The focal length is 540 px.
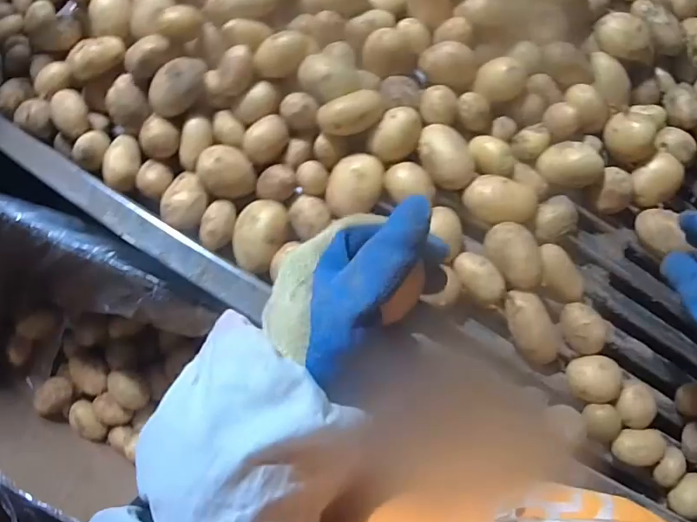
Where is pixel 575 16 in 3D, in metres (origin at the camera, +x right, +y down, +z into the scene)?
(0.206, -0.239, 0.436)

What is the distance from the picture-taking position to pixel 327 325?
0.894ft

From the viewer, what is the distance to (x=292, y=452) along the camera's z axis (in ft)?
0.842

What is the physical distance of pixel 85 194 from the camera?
16.81 inches

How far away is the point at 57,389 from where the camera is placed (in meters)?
0.625

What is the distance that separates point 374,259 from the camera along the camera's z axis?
0.912 ft

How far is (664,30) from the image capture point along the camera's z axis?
16.47 inches

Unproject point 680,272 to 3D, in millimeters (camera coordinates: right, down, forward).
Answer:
(234, 4, 327)

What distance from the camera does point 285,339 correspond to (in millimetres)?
283

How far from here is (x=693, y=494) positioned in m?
0.368

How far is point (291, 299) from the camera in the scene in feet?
0.959

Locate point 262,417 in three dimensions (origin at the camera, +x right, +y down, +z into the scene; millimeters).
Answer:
(-44, 76, 253)
